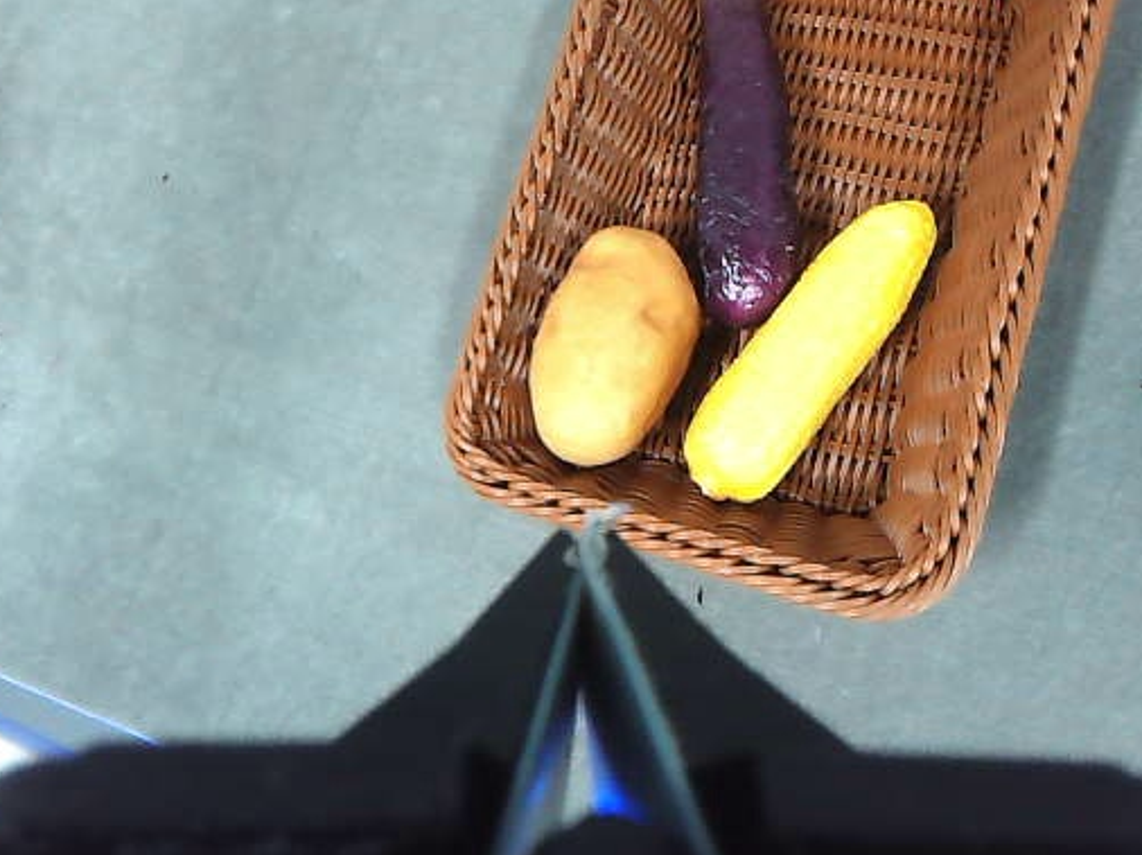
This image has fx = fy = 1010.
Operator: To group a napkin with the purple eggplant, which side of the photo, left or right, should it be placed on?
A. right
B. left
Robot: A
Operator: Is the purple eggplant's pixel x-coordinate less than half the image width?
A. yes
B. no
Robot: B
